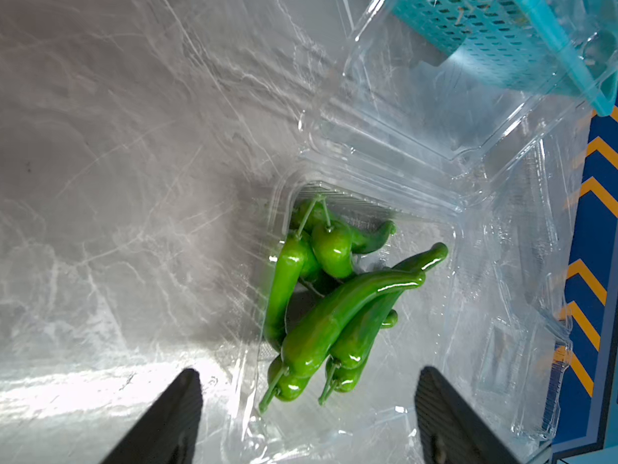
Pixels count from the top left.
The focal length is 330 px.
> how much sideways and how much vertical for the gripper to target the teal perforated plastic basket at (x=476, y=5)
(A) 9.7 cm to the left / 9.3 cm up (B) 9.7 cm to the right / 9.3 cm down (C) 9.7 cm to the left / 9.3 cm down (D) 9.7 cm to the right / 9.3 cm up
D
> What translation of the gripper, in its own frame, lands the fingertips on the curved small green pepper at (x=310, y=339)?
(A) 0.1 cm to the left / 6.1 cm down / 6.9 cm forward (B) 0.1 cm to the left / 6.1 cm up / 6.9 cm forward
A
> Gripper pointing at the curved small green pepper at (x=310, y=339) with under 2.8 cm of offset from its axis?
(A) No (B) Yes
A
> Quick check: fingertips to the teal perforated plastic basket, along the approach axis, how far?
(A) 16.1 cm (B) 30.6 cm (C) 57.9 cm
A
